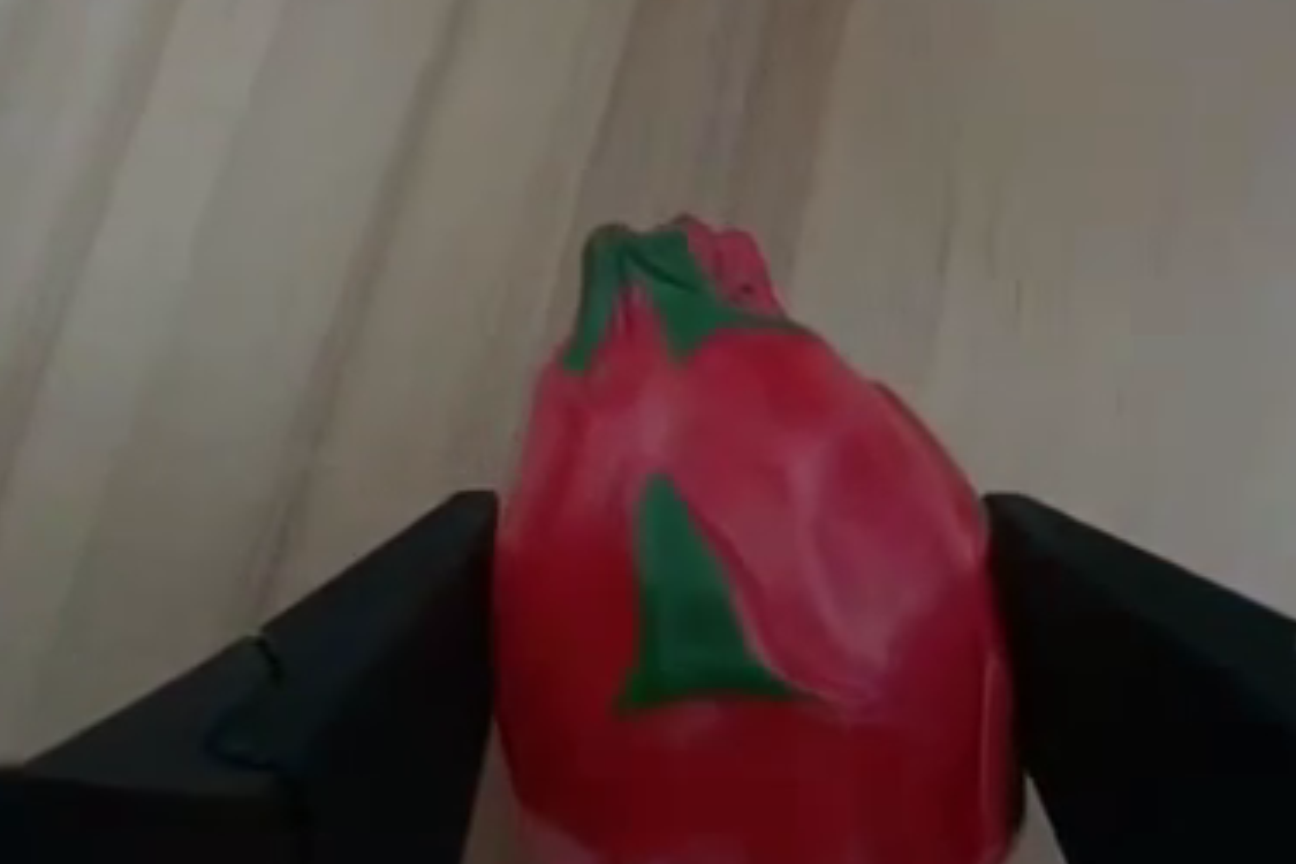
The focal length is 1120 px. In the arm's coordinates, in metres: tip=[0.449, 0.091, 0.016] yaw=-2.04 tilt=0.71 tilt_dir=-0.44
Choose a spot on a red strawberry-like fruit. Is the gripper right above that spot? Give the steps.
Red strawberry-like fruit: pixel (744, 616)
Going straight down, the gripper lands at: (744, 555)
Offset right in the image ≈ -0.002 m
Offset up in the image ≈ -0.010 m
Image right, in the arm's axes = (cos(yaw), sin(yaw)) = (cos(-2.04), sin(-2.04)) = (-0.452, -0.892)
Image up, in the arm's axes = (-sin(yaw), cos(yaw)) = (0.892, -0.452)
Move = offset right × image right + offset up × image up = -0.002 × (-0.452, -0.892) + (-0.010) × (0.892, -0.452) = (-0.008, 0.006) m
Goal = tip + move = (0.449, 0.091) + (-0.008, 0.006) = (0.441, 0.097) m
Distance to move = √((-0.008)² + 0.006²) = 0.010 m
Lined up (within 0.02 m)? 0.010 < 0.02, so yes
